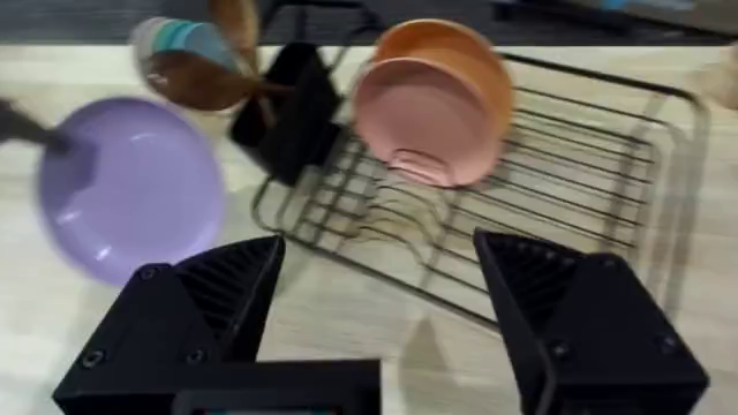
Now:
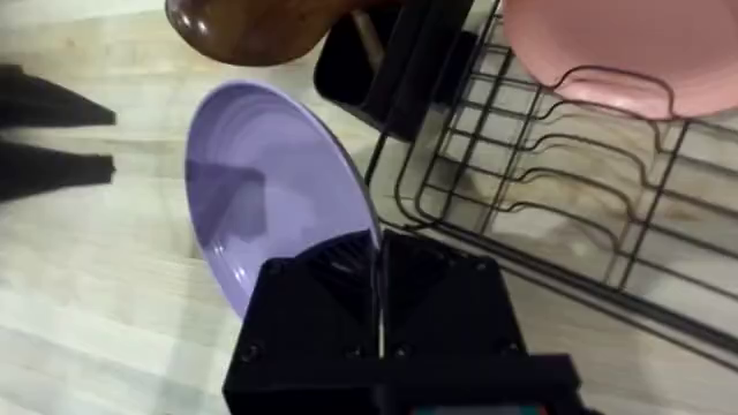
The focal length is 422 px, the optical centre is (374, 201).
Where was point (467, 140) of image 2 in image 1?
[335, 193]
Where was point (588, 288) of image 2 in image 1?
[403, 290]
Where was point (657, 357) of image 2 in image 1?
[442, 336]
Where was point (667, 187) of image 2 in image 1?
[453, 226]
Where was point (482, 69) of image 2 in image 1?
[348, 150]
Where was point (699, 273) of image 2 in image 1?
[468, 279]
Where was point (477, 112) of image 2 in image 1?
[343, 175]
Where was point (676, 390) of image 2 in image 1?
[452, 357]
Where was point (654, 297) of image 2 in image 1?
[445, 295]
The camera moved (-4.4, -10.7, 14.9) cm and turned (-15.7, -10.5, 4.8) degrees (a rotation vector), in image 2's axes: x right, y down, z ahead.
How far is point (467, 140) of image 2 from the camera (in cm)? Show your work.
Match in image 1: (335, 193)
Lens distortion: small
Corrected for the turn = (335, 193) rotated by (15.7, 10.5, -4.8) degrees = (407, 74)
Parallax in y = 74 - 140 = -66 px
Pixels from centre = 74 - 201 = -127 px
Depth = (focal length * move down - pixels from centre * move ahead) / parallax = (422 * (-10.7) - (-127) * 14.9) / (-66) = (-4515.4 - (-1892.3)) / (-66) = -2623.1 / (-66) = 39.7 cm
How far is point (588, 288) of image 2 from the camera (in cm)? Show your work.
Match in image 1: (403, 290)
Lens distortion: small
Corrected for the turn = (403, 290) rotated by (15.7, 10.5, -4.8) degrees = (484, 168)
Parallax in y = 168 - 288 = -120 px
Pixels from centre = 168 - 201 = -33 px
Depth = (focal length * move down - pixels from centre * move ahead) / parallax = (422 * (-10.7) - (-33) * 14.9) / (-120) = (-4515.4 - (-491.7)) / (-120) = -4023.7 / (-120) = 33.5 cm
